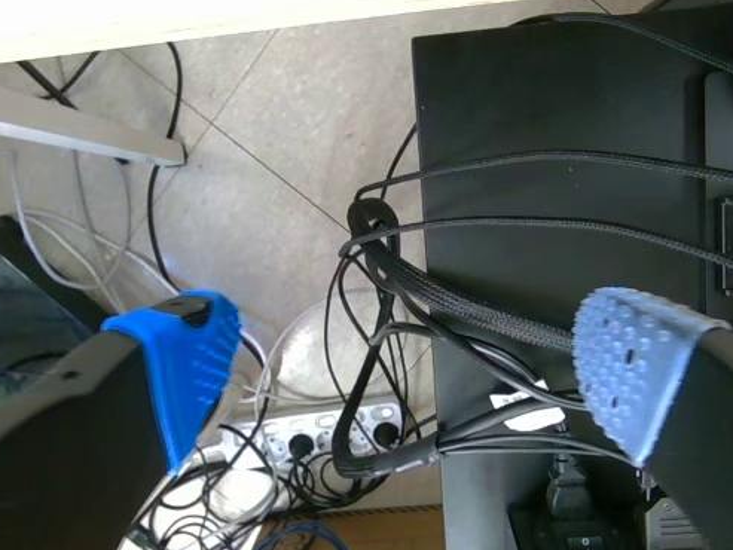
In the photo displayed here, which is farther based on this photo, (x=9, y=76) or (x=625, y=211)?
(x=9, y=76)

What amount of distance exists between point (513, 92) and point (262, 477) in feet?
2.43

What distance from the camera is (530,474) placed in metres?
0.37

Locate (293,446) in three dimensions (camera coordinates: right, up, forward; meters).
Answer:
(-0.111, -0.262, 0.885)

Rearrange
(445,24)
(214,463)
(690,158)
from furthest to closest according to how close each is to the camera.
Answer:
(214,463)
(445,24)
(690,158)

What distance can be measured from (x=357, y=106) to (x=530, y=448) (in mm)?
626

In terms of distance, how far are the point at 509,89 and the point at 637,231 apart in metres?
0.14

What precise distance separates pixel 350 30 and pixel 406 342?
1.493 ft

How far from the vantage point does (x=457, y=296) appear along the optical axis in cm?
33.9

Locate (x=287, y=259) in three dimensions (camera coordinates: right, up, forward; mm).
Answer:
(-119, 23, 887)

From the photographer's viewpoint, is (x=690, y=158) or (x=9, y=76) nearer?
(x=690, y=158)

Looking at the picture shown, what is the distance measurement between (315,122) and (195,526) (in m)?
0.65

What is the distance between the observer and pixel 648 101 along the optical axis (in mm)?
337

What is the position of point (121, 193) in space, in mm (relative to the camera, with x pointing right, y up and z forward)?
(-377, 125, 895)

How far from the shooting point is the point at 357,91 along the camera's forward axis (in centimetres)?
84.5

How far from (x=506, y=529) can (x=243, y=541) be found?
0.65m

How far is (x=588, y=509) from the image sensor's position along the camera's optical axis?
13.27 inches

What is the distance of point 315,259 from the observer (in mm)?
883

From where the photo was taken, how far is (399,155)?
796mm

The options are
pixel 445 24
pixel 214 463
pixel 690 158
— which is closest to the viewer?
pixel 690 158

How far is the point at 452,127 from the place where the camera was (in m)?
0.35

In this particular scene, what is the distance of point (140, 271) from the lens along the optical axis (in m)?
0.90

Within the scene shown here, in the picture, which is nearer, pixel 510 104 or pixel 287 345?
pixel 510 104
